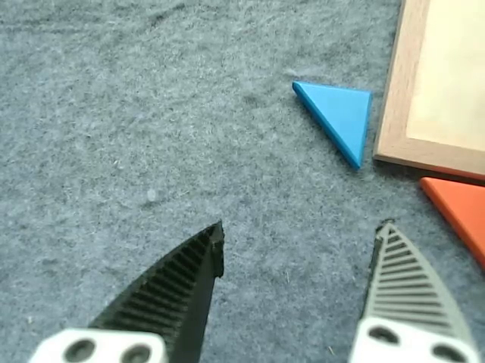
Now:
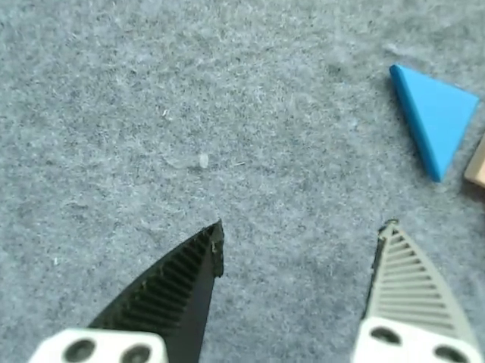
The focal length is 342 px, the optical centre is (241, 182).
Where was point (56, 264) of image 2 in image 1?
[30, 322]
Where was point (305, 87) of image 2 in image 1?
[229, 118]
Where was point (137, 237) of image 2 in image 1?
[102, 280]
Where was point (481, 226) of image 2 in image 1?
[418, 203]
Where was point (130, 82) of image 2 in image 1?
[87, 145]
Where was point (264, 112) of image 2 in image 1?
[198, 145]
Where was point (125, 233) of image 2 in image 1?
[91, 278]
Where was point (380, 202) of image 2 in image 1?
[316, 201]
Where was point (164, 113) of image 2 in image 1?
[115, 164]
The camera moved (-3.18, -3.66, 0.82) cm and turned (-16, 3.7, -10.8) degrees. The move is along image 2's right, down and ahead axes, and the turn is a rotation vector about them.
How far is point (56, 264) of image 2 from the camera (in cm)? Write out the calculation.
Same point in image 1: (30, 322)
Lens distortion: small
With the camera's turn undone = (30, 322) rotated by (16, -3.7, 10.8) degrees = (-2, 181)
Disparity in y = 181 − 264 = -83 px
Pixels from centre = 181 − 182 = -1 px
Depth = (focal length × move down − pixels from centre × move ahead) ÷ disparity = (342 × (-3.66) − (-1) × 0.82) ÷ (-83) = (-1251.72 − (-0.82)) ÷ (-83) = -1250.9 ÷ (-83) = 15.1 cm
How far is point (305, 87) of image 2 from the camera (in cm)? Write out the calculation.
Same point in image 1: (229, 118)
Lens distortion: small
With the camera's turn undone = (229, 118) rotated by (16, -3.7, 10.8) degrees = (228, 7)
Disparity in y = 7 − 87 = -80 px
Pixels from centre = 7 − 182 = -175 px
Depth = (focal length × move down − pixels from centre × move ahead) ÷ disparity = (342 × (-3.66) − (-175) × 0.82) ÷ (-80) = (-1251.72 − (-143.5)) ÷ (-80) = -1108.22 ÷ (-80) = 13.9 cm
